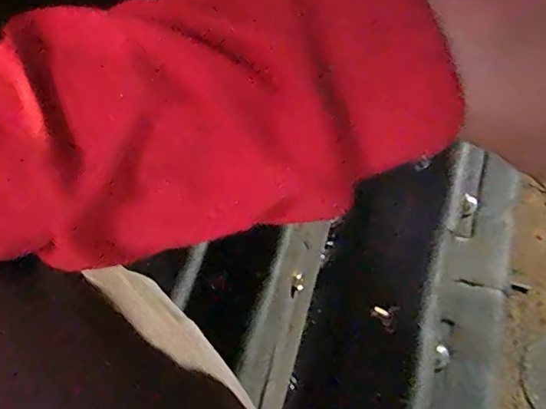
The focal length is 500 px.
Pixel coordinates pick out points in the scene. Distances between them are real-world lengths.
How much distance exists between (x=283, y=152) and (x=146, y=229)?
4.8cm

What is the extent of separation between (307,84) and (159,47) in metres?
0.04

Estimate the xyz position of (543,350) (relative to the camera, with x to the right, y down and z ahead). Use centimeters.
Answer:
(30.1, 16.3, 66.3)

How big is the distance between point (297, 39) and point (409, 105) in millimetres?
31

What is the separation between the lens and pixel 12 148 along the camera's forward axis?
12.4cm

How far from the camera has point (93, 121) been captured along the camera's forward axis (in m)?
0.13

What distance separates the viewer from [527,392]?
2.097ft

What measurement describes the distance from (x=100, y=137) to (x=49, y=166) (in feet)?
0.05

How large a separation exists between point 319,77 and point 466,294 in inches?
11.42

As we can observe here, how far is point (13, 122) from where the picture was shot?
0.12 m

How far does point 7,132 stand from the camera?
123mm

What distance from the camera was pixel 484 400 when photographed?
13.42 inches

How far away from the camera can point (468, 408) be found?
0.34 m

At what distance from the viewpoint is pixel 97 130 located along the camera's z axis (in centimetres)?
13.0

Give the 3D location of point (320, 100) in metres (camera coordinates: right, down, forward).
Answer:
(0.011, -0.026, 0.123)

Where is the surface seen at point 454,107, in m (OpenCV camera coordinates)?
(0.041, -0.023, 0.125)

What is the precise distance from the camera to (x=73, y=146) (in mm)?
126
